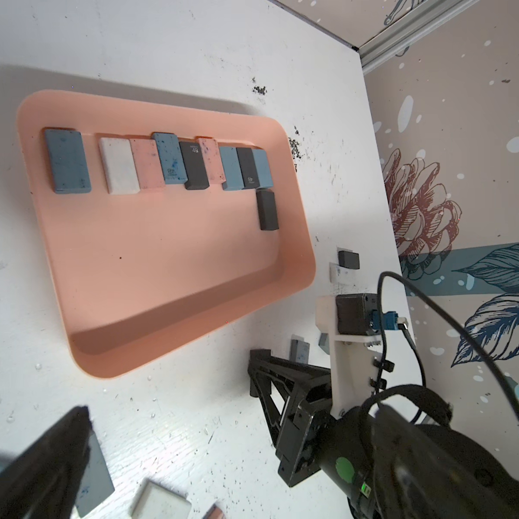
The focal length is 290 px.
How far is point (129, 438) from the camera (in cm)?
23.4
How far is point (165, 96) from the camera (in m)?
0.30
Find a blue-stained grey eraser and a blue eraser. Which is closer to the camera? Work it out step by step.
Blue-stained grey eraser: pixel (65, 146), depth: about 22.2 cm
Blue eraser: pixel (175, 175), depth: about 27.6 cm
Compare the depths: 22.2 < 27.6
Closer to the camera: blue-stained grey eraser
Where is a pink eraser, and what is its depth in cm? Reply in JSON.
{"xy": [143, 146], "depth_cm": 26.3}
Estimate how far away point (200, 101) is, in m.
0.33
